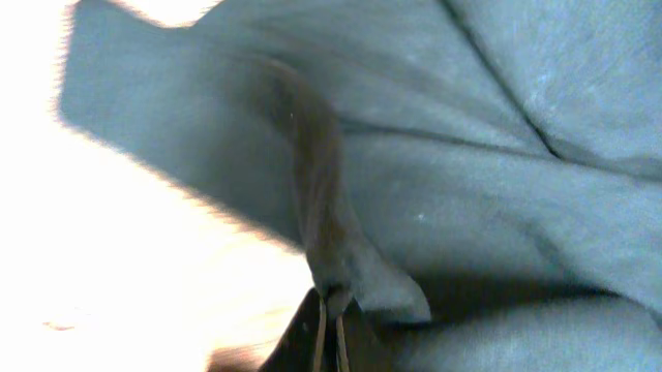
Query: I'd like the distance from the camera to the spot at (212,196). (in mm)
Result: 185 mm
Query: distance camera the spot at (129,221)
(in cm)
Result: 18.7 cm
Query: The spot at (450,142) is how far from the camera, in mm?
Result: 175 mm
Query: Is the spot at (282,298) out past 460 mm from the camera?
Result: No
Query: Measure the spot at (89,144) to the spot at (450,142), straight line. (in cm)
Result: 19.1 cm
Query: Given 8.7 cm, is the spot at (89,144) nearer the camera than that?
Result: No
